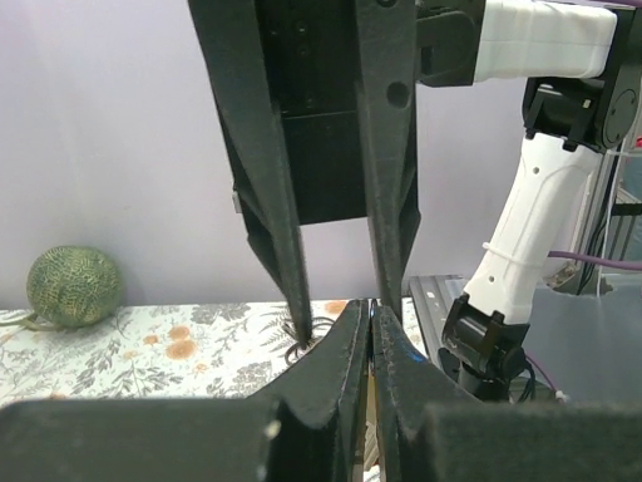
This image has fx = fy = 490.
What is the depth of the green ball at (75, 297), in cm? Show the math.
Physical size ≈ 11.5 cm
Edges: (75, 246), (75, 328)
Apparent size = 328 - 246 = 82 px
Distance from the camera = focal length · physical size / apparent size = 490 · 11.5 / 82 = 68.7 cm
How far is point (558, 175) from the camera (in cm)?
46.7
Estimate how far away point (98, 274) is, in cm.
68.7
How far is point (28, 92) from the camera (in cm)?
65.2
